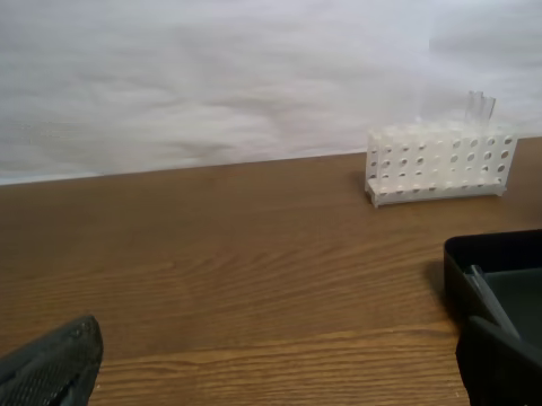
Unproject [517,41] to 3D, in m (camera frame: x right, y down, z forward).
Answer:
(0.392, -0.257, 0.570)

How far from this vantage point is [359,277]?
36.6cm

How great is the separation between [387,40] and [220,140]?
1.009 feet

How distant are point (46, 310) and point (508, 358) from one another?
1.301 ft

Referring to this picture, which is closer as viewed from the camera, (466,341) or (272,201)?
(466,341)

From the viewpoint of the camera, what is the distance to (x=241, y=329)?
31.9 centimetres

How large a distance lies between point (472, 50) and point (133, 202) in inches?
22.73

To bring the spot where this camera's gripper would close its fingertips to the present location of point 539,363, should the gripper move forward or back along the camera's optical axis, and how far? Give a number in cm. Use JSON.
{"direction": "back", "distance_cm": 2.7}

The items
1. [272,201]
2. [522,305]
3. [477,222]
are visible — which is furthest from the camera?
[272,201]

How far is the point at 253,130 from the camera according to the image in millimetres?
615

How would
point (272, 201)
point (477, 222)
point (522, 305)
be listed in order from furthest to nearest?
1. point (272, 201)
2. point (477, 222)
3. point (522, 305)

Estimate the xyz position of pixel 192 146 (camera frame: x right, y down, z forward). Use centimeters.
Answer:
(-13.2, -9.6, 62.2)

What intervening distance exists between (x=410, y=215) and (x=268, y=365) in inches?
10.66

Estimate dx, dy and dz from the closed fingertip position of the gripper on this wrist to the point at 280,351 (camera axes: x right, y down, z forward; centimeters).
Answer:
(0.6, 8.5, 20.0)

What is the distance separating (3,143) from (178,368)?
1.726ft

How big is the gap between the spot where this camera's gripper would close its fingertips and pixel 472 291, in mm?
252

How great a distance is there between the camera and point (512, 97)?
0.617 m

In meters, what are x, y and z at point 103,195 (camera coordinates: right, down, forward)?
(-0.260, -0.011, 0.570)

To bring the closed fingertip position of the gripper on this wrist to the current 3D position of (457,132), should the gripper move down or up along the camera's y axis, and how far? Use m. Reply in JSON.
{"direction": "up", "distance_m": 0.124}

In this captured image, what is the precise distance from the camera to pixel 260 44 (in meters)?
0.549

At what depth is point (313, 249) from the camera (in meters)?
0.412

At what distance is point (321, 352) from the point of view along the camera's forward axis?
292mm

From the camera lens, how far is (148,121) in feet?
1.954

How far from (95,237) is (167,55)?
28.5 centimetres

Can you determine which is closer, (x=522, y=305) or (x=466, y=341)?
(x=466, y=341)

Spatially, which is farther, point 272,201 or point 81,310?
point 272,201

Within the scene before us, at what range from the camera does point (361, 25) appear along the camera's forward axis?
21.42 inches
